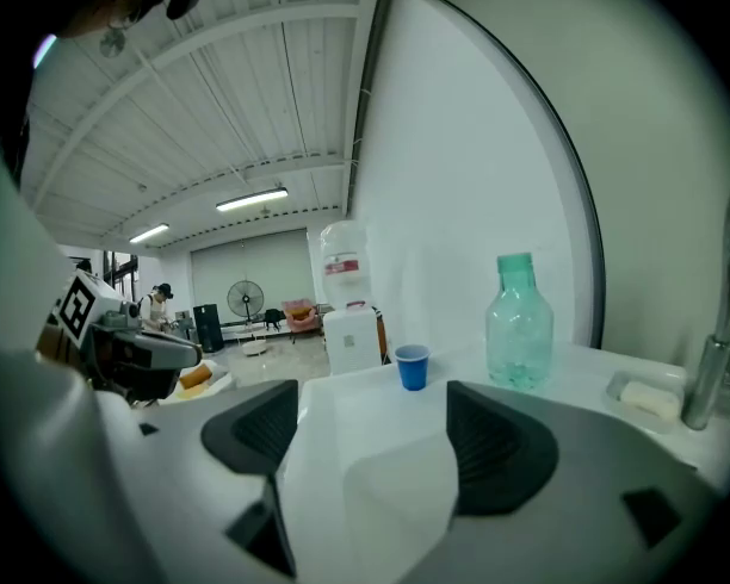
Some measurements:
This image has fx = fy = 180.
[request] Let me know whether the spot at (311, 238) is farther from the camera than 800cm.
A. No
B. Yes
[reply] A
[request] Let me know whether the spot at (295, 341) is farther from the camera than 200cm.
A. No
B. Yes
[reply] B
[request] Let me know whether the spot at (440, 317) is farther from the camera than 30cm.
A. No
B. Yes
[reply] B
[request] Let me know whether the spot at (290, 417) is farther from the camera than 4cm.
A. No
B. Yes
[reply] B
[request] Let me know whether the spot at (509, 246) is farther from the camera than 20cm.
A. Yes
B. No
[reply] A
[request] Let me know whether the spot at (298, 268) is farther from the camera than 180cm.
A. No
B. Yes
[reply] B
